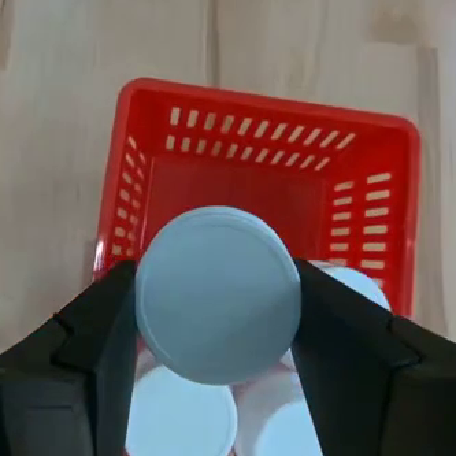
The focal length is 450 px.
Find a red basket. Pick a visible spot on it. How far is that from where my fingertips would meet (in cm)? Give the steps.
Where the fingertips would meet: pixel (222, 284), depth ≈ 10.9 cm
Red basket: pixel (307, 163), depth ≈ 20.4 cm
Ahead = object depth - fingertip depth = 20.4 - 10.9 = 9.5 cm
Right of the fingertips ≈ 4.8 cm
Down from the fingertips ≈ -3.9 cm
Distance = √(ahead² + right² + down²) = √(9.5² + 4.8² + (-3.9)²) = 11.3 cm
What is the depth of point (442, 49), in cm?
23.4
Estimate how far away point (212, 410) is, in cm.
12.9
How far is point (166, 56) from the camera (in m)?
0.223
